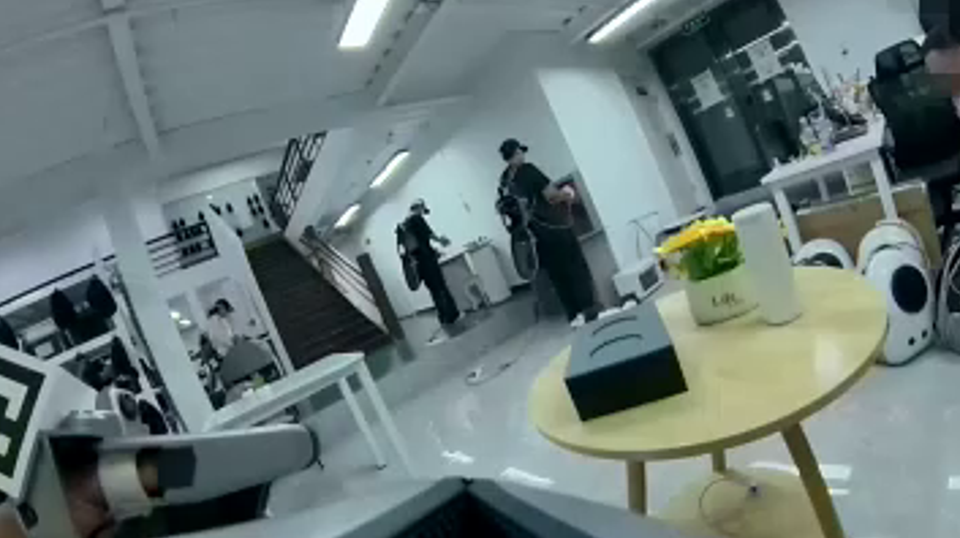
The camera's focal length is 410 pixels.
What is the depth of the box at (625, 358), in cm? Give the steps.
Actual size: about 14.4 cm
Edges: (566, 378), (671, 343)
Apparent size = sqrt((671 - 566)^2 + (378 - 343)^2) = 111 px
Distance = focal length * actual size / apparent size = 410 * 14.4 / 111 = 53.2 cm
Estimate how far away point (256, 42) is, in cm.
239.1
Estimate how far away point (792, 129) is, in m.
2.04
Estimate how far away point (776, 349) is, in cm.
46.4
